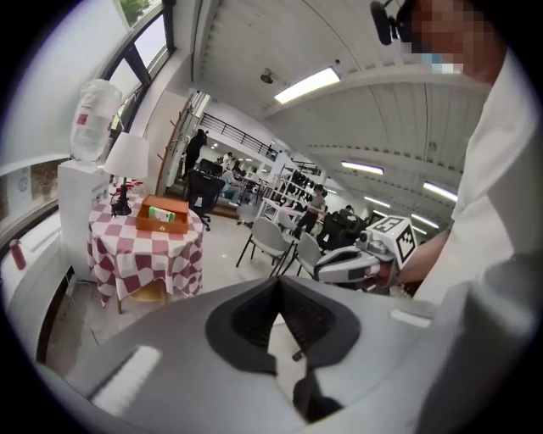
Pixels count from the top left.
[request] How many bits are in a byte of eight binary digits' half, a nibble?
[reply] Four bits
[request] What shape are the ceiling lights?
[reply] Long rectangles
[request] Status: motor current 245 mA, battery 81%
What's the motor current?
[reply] The motor current is 245 mA.
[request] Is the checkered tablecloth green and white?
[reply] No, the checkered tablecloth is red and white.
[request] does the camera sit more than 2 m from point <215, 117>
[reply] yes
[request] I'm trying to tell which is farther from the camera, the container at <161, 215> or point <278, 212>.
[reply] point <278, 212>
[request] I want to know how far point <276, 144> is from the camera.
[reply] 4.33 m
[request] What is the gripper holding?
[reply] Nothing that can be seen
